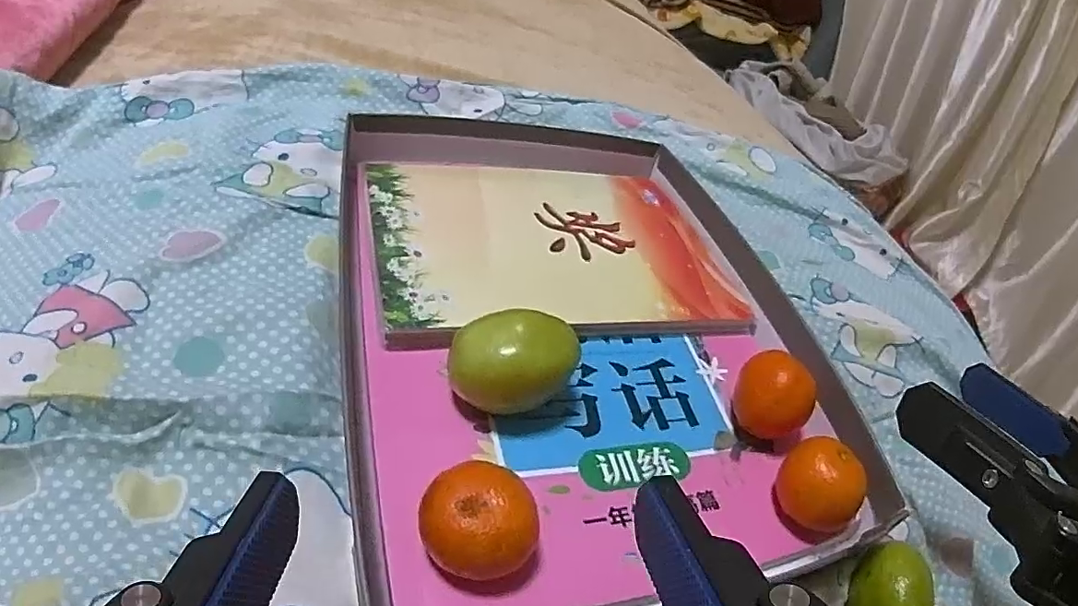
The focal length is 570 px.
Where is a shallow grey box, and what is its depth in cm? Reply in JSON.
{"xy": [779, 303], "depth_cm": 28.2}
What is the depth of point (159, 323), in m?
0.22
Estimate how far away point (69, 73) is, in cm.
40.5
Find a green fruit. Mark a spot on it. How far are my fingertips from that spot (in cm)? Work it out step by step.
Where the fingertips would meet: at (470, 482), depth ~ 13.1 cm
Green fruit: at (514, 360), depth ~ 20.9 cm
Forward = object depth - fingertip depth = 20.9 - 13.1 = 7.8 cm
Right of the fingertips ~ 1.6 cm
Down from the fingertips ~ -2.5 cm
Total distance = sqrt(forward**2 + right**2 + down**2) = sqrt(7.8**2 + 1.6**2 + (-2.5)**2) = 8.3 cm
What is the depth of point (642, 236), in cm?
32.5
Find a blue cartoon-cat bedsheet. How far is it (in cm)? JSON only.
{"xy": [69, 349], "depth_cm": 19.5}
